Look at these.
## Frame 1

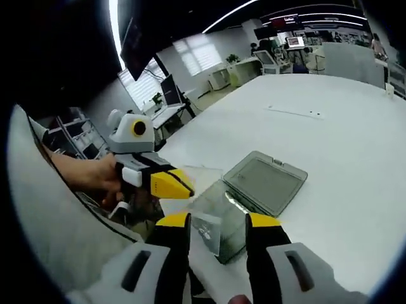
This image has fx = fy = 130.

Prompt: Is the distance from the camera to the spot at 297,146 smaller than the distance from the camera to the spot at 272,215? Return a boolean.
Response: false

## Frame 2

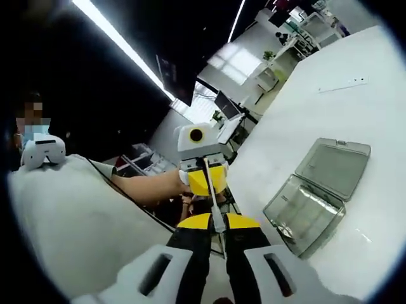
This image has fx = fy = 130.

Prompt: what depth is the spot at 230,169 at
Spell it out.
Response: seventy-nine centimetres

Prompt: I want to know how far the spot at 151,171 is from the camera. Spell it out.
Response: two hundred twenty-nine centimetres

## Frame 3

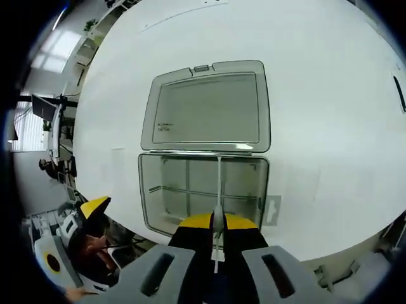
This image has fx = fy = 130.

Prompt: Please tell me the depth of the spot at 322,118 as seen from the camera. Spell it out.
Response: fourteen centimetres

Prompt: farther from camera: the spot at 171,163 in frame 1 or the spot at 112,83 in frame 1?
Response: the spot at 112,83 in frame 1

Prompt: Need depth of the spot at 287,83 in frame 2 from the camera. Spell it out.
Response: eighty-one centimetres

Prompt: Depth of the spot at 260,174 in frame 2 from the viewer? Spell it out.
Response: forty-eight centimetres

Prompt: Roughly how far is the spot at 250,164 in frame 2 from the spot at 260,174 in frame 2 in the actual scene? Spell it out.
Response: fourteen centimetres

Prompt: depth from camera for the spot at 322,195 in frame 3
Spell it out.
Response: fourteen centimetres

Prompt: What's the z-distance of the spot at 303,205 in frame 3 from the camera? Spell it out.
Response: fifteen centimetres

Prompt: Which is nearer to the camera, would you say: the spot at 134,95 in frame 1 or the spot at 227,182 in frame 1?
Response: the spot at 227,182 in frame 1

